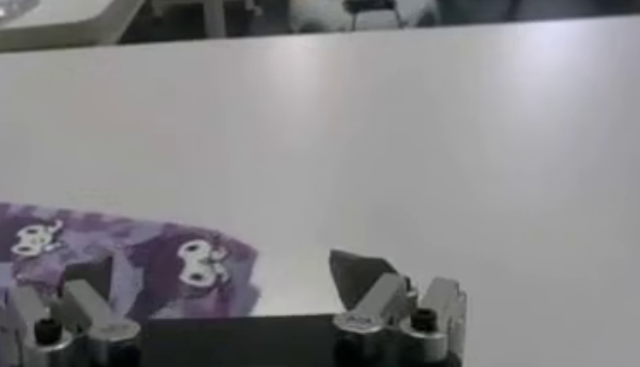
Question: What's the distance from my viewpoint to the spot at <257, 2>?
[A] 1835 mm
[B] 3006 mm
Answer: B

Question: How do the spot at <627, 19> and the spot at <11, 211> compare, which is closer to the camera?
[A] the spot at <11, 211>
[B] the spot at <627, 19>
Answer: A

Question: The spot at <440, 31> further away than the spot at <340, 214>?
[A] No
[B] Yes
Answer: B

